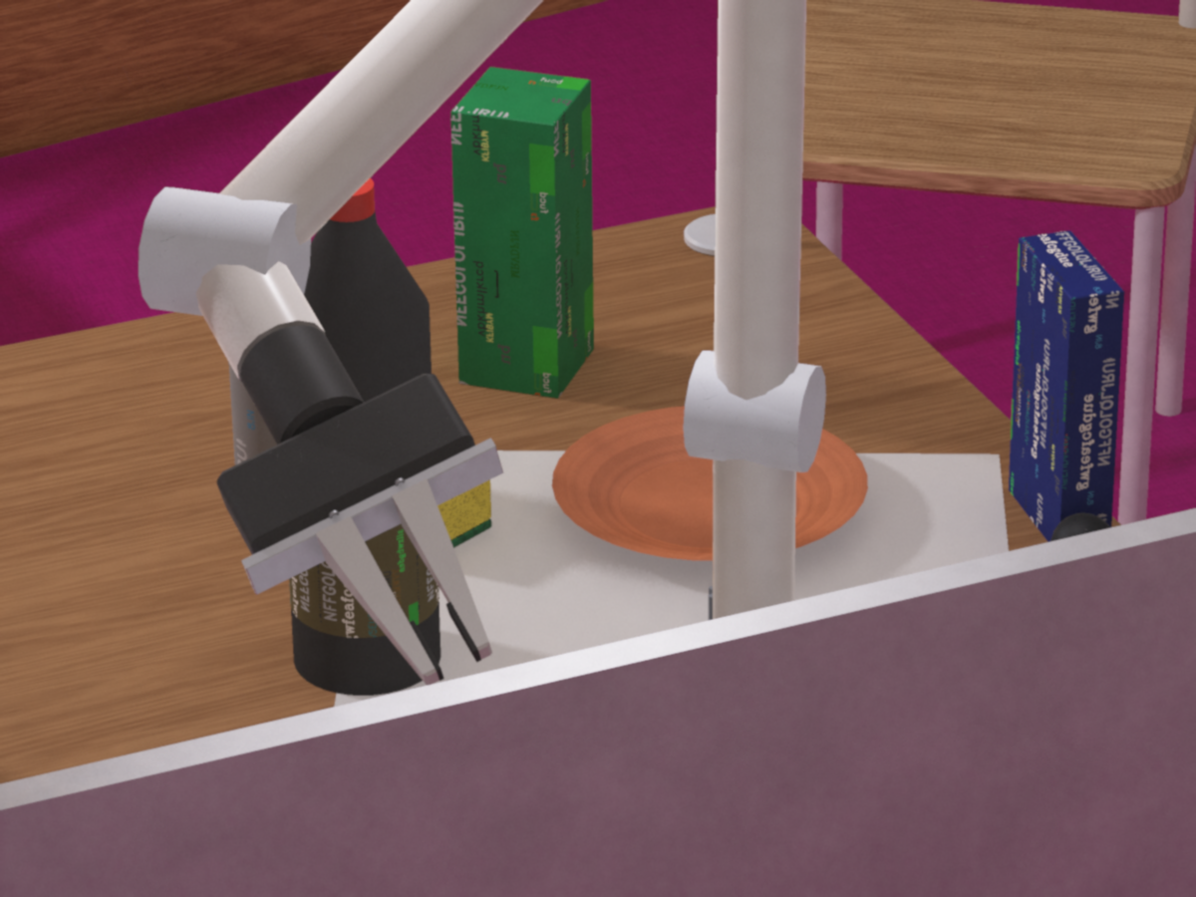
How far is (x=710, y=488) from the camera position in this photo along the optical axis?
272.8 centimetres

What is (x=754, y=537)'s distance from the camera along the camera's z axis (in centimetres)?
242.7

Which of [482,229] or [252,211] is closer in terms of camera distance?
[252,211]

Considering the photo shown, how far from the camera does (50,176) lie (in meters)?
5.264

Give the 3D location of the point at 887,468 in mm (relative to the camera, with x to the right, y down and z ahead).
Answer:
(186, 13, 2756)

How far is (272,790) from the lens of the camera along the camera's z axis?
1939mm

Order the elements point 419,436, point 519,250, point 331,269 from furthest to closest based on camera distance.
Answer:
point 519,250
point 331,269
point 419,436

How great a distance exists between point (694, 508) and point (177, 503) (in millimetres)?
328

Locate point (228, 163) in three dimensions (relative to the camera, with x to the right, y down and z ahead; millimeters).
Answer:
(-454, -350, 5291)

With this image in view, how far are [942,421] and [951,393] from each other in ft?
0.129

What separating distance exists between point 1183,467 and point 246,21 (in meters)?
1.463

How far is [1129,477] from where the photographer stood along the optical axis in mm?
4316

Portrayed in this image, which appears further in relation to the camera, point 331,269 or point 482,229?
point 482,229

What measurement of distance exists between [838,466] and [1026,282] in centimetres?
18.0

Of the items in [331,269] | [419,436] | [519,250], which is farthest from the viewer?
[519,250]

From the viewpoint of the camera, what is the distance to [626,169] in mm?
5264

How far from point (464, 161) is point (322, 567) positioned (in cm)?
39.3

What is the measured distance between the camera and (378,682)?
2.522 m

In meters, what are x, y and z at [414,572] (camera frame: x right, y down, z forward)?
(-0.107, 0.072, 2.500)

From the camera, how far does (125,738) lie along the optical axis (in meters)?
2.489

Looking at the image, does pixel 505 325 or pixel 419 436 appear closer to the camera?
pixel 419 436

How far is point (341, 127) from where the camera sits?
6.897ft

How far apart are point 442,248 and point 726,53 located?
9.152ft
